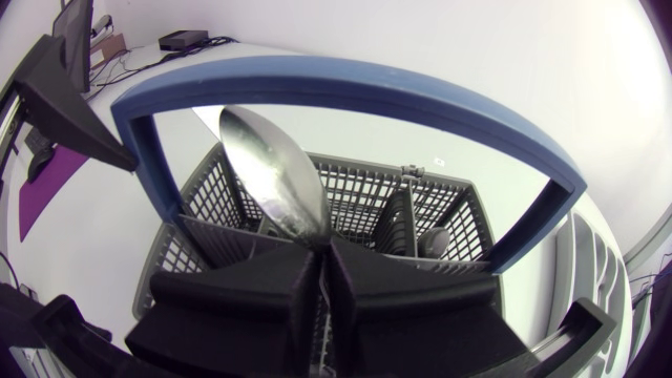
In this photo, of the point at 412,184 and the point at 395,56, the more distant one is the point at 395,56.
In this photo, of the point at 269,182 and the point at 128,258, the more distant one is the point at 128,258.
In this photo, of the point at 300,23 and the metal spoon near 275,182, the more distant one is the point at 300,23.
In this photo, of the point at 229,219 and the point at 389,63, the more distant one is the point at 389,63.
